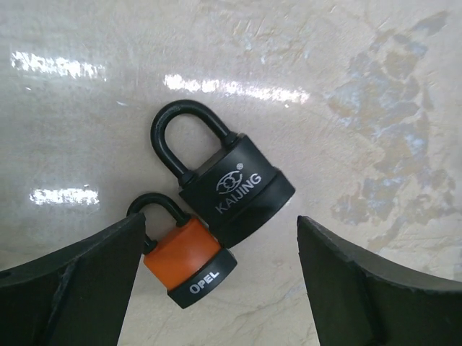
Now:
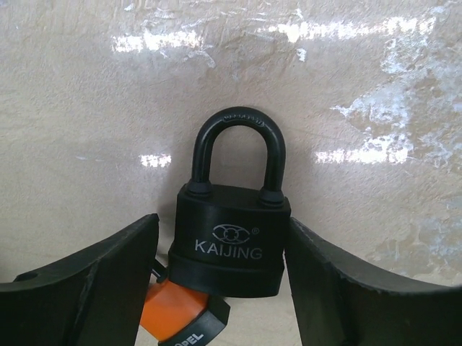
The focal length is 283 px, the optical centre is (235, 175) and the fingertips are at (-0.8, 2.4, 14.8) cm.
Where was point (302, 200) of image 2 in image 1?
[294, 160]
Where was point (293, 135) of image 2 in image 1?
[294, 109]
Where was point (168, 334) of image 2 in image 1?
[181, 279]
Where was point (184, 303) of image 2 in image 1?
[201, 244]
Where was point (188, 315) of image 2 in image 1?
[205, 255]
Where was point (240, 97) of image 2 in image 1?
[264, 75]
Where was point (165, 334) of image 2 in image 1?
[178, 279]
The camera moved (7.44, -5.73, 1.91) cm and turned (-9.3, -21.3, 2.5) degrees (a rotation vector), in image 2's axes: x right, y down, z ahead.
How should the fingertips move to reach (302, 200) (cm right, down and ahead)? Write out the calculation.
Same point in image 1: (294, 160)
Lens distortion: small
Corrected for the turn = (294, 160) rotated by (9.3, 21.3, -2.5) degrees = (421, 100)
Parallax in x = 421 - 302 = 119 px
Pixels from centre = 421 - 235 = 186 px
Depth = (focal length * move right - pixels from centre * move ahead) / parallax = (283 * 7.44 - 186 * 1.91) / 119 = (2105.52 - 355.26) / 119 = 1750.26 / 119 = 14.7 cm
Right of the camera = (x - centre x) * depth / focal length = (302 - 235) * 14.7 / 283 = 3.5 cm
Down from the camera = (y - centre y) * depth / focal length = (200 - 175) * 14.7 / 283 = 1.3 cm
From the fingertips = (right, down, depth) - fingertips = (3.5, 1.3, 14.7) - (-0.8, 2.4, 14.8) = (4.3, -1.1, -0.1) cm
Between the fingers? maybe
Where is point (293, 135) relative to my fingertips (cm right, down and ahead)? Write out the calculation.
Same point in image 1: (294, 109)
Lens distortion: small
Corrected for the turn = (294, 109) rotated by (9.3, 21.3, -2.5) degrees = (423, 35)
Parallax in x = 423 - 293 = 130 px
Pixels from centre = 423 - 235 = 188 px
Depth = (focal length * move right - pixels from centre * move ahead) / parallax = (283 * 7.44 - 188 * 1.91) / 130 = (2105.52 - 359.08) / 130 = 1746.44 / 130 = 13.4 cm
Right of the camera = (x - centre x) * depth / focal length = (293 - 235) * 13.4 / 283 = 2.7 cm
Down from the camera = (y - centre y) * depth / focal length = (135 - 175) * 13.4 / 283 = -1.9 cm
From the fingertips = (right, down, depth) - fingertips = (2.7, -1.9, 13.4) - (-0.8, 2.4, 14.8) = (3.5, -4.3, -1.4) cm
Between the fingers? no
